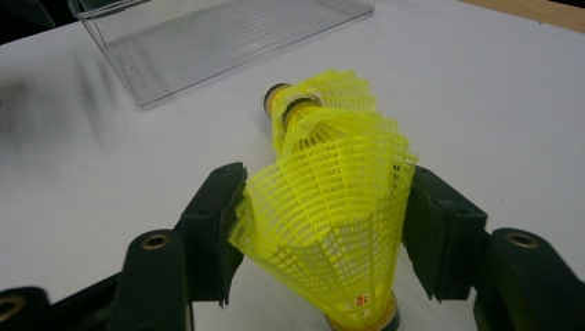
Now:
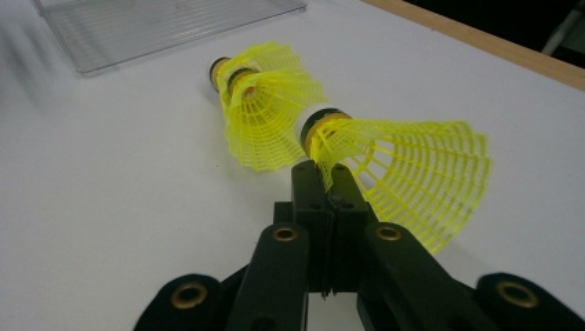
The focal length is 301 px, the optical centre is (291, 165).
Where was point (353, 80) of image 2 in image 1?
[437, 98]
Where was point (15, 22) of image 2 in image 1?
[91, 57]
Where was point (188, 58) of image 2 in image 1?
[244, 82]
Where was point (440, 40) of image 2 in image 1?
[555, 35]
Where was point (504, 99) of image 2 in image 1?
out of view
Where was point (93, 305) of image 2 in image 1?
out of view
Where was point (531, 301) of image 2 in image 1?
on the gripper
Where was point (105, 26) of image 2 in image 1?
[166, 53]
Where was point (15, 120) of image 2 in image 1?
[80, 159]
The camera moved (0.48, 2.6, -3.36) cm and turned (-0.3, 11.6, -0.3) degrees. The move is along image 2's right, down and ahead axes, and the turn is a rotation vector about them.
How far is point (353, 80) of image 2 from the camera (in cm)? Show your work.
Same point in image 1: (437, 98)
Lens distortion: small
Without the rotation = (437, 98) rotated by (0.3, -11.6, 0.3) degrees = (368, 102)
Disparity in y = 102 - 80 = 22 px
Pixels from centre = 102 - 165 = -63 px
Depth = (focal length * move down - pixels from centre * move ahead) / disparity = (301 * 2.6 - (-63) * (-3.36)) / 22 = (782.6 - 211.68) / 22 = 570.92 / 22 = 26.0 cm
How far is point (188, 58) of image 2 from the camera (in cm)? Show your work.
Same point in image 1: (244, 82)
Lens distortion: small
Without the rotation = (244, 82) rotated by (0.3, -11.6, 0.3) degrees = (179, 75)
Disparity in y = 75 - 58 = 17 px
Pixels from centre = 75 - 165 = -90 px
Depth = (focal length * move down - pixels from centre * move ahead) / disparity = (301 * 2.6 - (-90) * (-3.36)) / 17 = (782.6 - 302.4) / 17 = 480.2 / 17 = 28.2 cm
